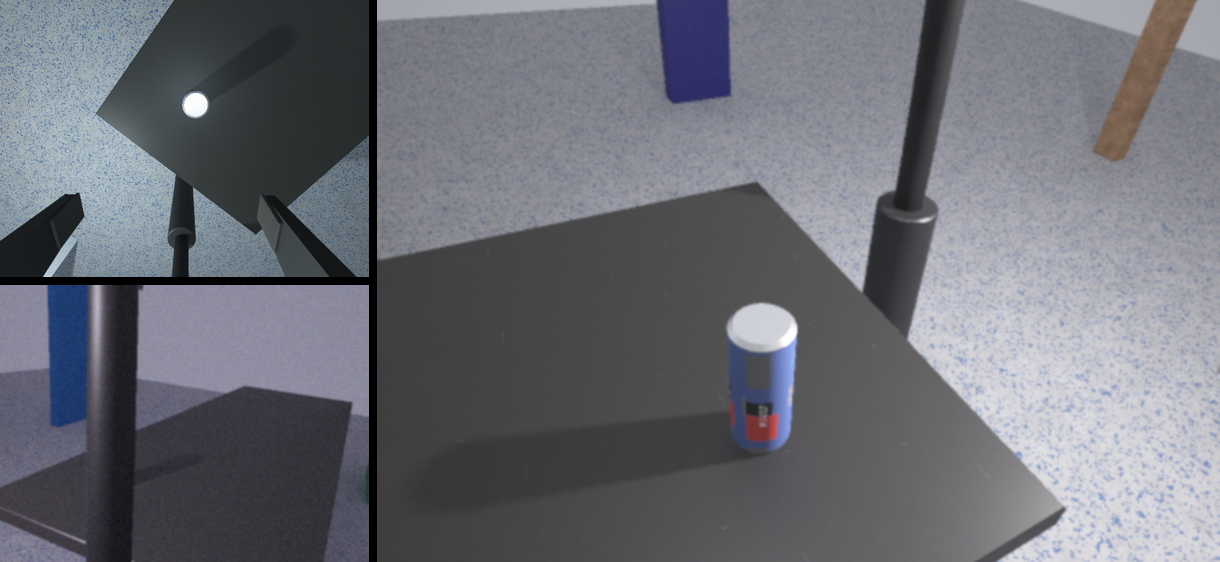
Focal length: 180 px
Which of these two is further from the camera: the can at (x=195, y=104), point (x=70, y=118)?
Point (x=70, y=118).

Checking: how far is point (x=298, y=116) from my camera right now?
About 19.3 inches.

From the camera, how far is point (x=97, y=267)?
About 58.3 inches.

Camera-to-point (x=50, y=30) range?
About 40.6 inches.

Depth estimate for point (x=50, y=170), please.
About 49.6 inches.

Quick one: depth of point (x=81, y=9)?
About 39.4 inches.

